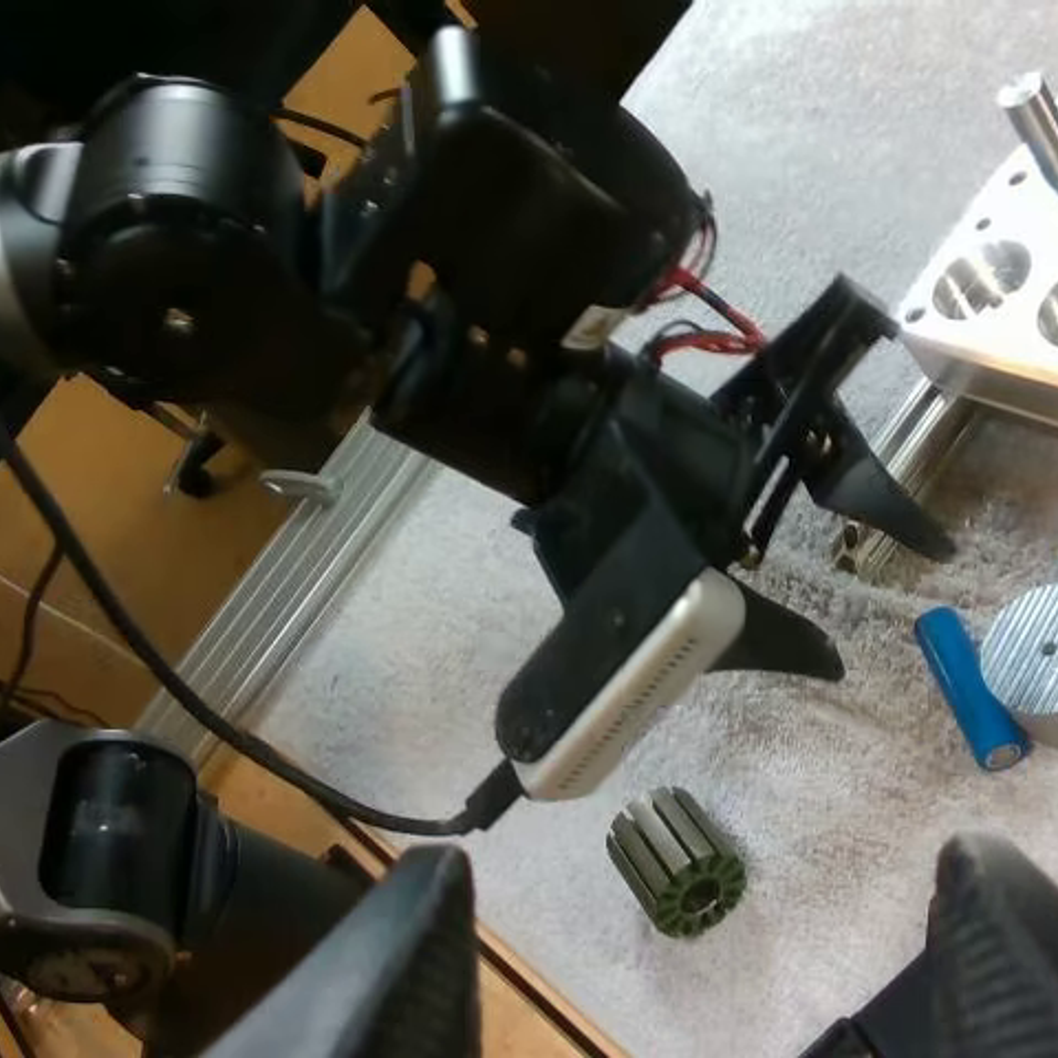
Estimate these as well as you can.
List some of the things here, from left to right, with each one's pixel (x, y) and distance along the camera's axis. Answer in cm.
round metal cylinder: [684, 873], 48.8 cm
blue cylinder: [995, 741], 46.1 cm

